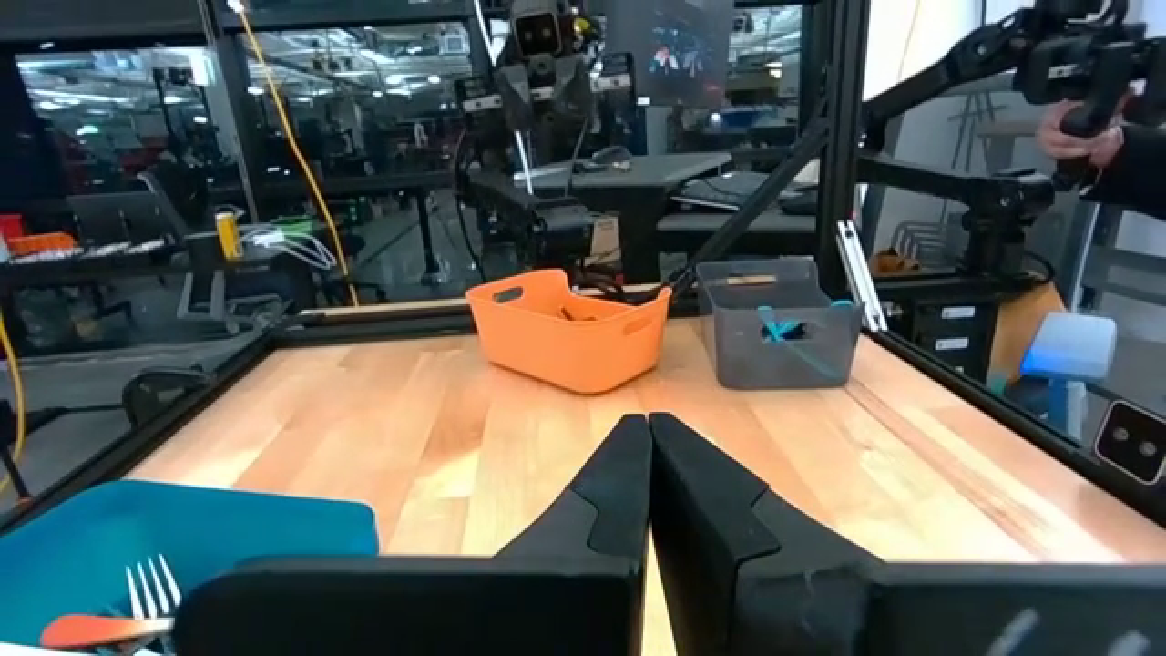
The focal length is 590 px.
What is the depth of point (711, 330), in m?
0.59
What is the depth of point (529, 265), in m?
0.73
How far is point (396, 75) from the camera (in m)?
3.35
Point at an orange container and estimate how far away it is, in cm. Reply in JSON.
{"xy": [576, 339], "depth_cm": 53.2}
